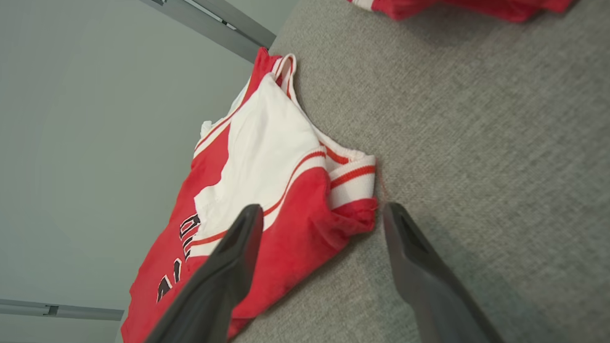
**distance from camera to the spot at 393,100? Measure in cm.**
approximately 13.3 cm

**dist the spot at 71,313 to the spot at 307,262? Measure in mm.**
approximately 1045 mm

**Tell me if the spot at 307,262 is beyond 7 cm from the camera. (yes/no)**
yes

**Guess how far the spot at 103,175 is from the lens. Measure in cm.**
approximately 65.5 cm

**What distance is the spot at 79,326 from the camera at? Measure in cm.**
approximately 84.5 cm

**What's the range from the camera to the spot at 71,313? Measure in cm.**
approximately 84.0 cm

